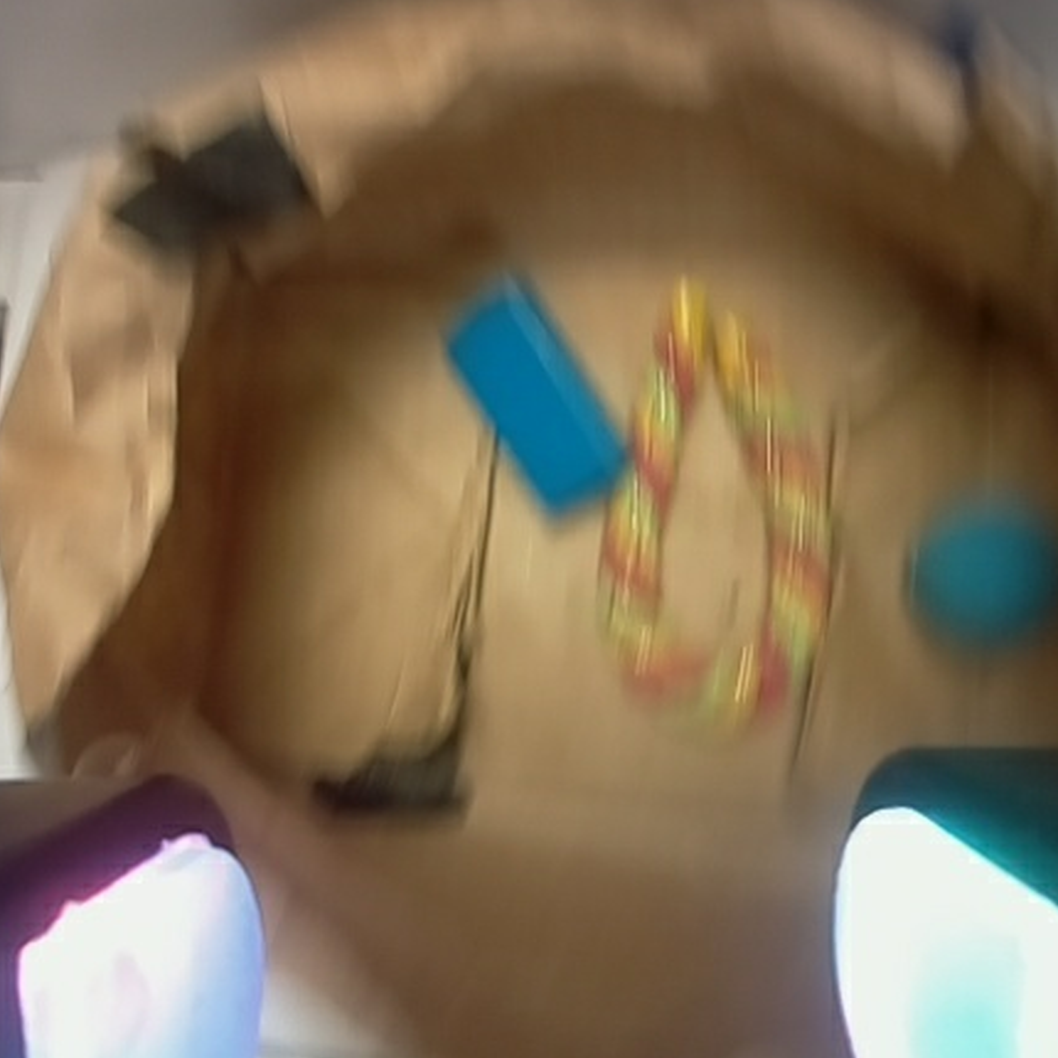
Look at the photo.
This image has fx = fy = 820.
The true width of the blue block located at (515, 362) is 0.030 m.
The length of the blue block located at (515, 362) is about 0.067 m.
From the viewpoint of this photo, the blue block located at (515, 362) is 0.232 m away.
